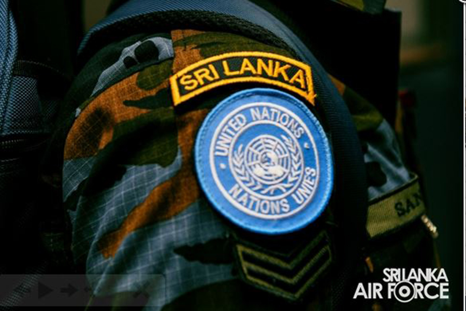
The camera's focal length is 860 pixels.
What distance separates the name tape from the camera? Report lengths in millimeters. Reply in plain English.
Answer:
Roughly 587 mm from the viewpoint.
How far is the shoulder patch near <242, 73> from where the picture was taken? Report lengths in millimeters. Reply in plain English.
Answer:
500 mm, roughly.
